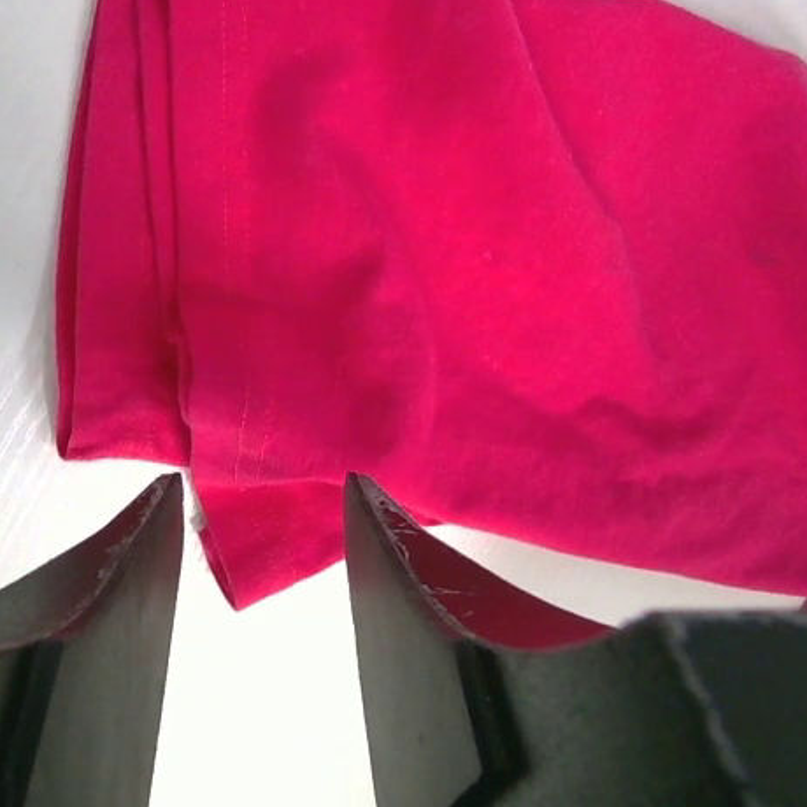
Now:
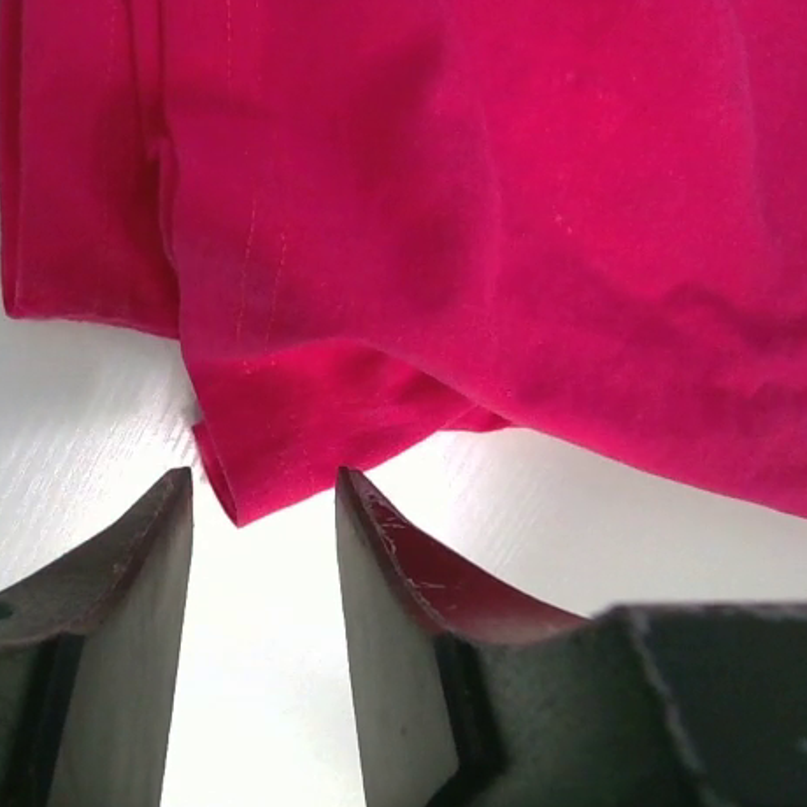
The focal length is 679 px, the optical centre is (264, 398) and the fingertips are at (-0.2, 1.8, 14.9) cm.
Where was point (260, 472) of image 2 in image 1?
[252, 568]
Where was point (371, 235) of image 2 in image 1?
[335, 397]
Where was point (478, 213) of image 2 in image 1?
[414, 375]
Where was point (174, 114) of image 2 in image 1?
[187, 313]
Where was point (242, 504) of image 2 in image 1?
[239, 592]
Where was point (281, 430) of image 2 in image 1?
[269, 534]
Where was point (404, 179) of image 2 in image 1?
[357, 351]
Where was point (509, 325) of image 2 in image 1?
[445, 449]
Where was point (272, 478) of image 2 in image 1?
[262, 572]
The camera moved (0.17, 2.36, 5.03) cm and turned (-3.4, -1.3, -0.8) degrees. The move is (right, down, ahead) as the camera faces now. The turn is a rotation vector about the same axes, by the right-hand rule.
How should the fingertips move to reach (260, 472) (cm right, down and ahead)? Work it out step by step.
In image 1: (252, 568)
Lens distortion: small
Corrected for the turn = (252, 568) rotated by (3.4, 1.3, 0.8) degrees = (265, 526)
Shift in y = 526 − 472 = 54 px
Pixels from centre = 526 − 398 = 128 px
Depth = (focal length × move down − pixels from centre × move ahead) / shift = (679 × 2.36 − 128 × 5.03) / 54 = (1602.44 − 643.84) / 54 = 958.6 / 54 = 17.8 cm
Right of the camera = (x − centre x) × depth / focal length = (260 − 264) × 17.8 / 679 = -0.1 cm
Down from the camera = (y − centre y) × depth / focal length = (472 − 398) × 17.8 / 679 = 1.9 cm
Offset = (right, down, depth) − fingertips = (-0.1, 1.9, 17.8) − (-0.2, 1.8, 14.9) = (0.1, 0.1, 2.9) cm
Between the fingers? no
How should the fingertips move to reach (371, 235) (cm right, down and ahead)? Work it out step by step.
In image 1: (335, 397)
Lens distortion: small
Corrected for the turn = (335, 397) rotated by (3.4, 1.3, 0.8) degrees = (351, 358)
Shift in y = 358 − 235 = 123 px
Pixels from centre = 358 − 398 = -40 px
Depth = (focal length × move down − pixels from centre × move ahead) / shift = (679 × 2.36 − (-40) × 5.03) / 123 = (1602.44 − (-201.2)) / 123 = 1803.64 / 123 = 14.7 cm
Right of the camera = (x − centre x) × depth / focal length = (371 − 264) × 14.7 / 679 = 2.3 cm
Down from the camera = (y − centre y) × depth / focal length = (235 − 398) × 14.7 / 679 = -3.5 cm
Offset = (right, down, depth) − fingertips = (2.3, -3.5, 14.7) − (-0.2, 1.8, 14.9) = (2.5, -5.3, -0.2) cm
Between the fingers? no
